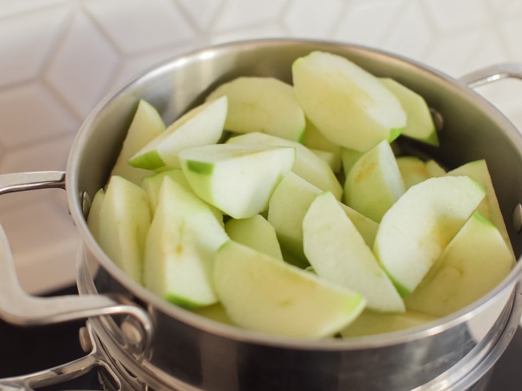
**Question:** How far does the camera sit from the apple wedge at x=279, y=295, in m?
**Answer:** 0.363 m

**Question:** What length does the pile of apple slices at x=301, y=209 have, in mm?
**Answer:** 183 mm

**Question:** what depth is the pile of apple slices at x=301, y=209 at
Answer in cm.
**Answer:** 42.7 cm

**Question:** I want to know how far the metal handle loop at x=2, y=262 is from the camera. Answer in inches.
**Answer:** 14.0 in

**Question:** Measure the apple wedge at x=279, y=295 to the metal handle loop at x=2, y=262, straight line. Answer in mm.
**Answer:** 108 mm

